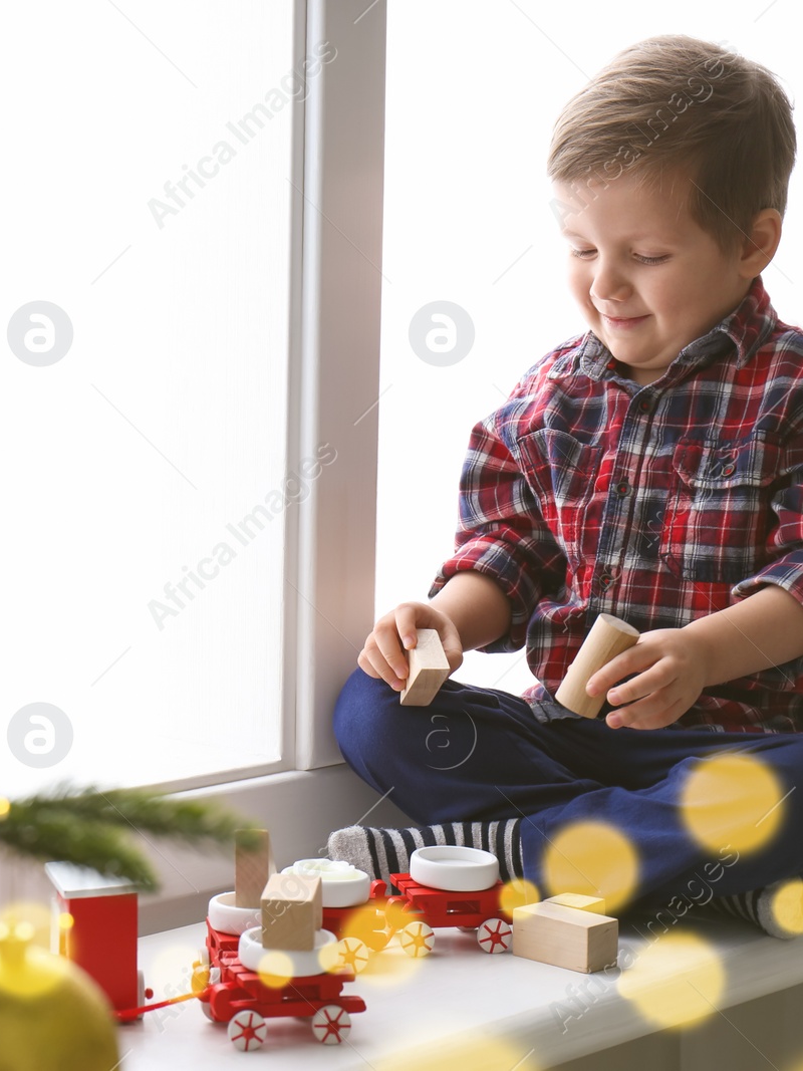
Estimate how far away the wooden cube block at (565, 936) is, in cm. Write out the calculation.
Endpoints: (513, 922), (617, 950)
True size ~ 7.7 cm
Size in the image = sqrt((617 - 513)**2 + (950 - 922)**2) = 108 px
Focal length ~ 1250 px
Distance = focal length * true size / size in the image = 1250 * 7.7 / 108 = 89.1 cm
